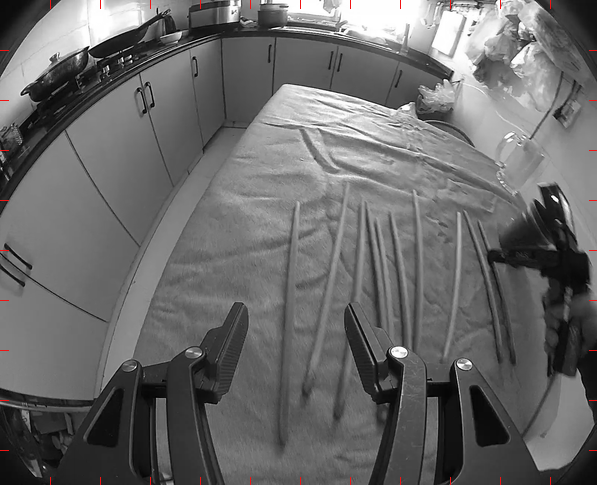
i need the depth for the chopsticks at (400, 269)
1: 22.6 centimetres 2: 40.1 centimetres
1
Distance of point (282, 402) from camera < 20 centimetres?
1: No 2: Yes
2
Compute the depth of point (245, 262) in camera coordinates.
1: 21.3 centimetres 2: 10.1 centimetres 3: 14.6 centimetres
1
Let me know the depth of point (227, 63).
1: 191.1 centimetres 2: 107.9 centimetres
2
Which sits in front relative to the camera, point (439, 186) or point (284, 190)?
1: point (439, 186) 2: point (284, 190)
2
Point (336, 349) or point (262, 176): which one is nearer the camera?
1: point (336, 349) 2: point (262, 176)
1
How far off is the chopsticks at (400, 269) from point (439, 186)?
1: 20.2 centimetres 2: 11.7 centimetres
1
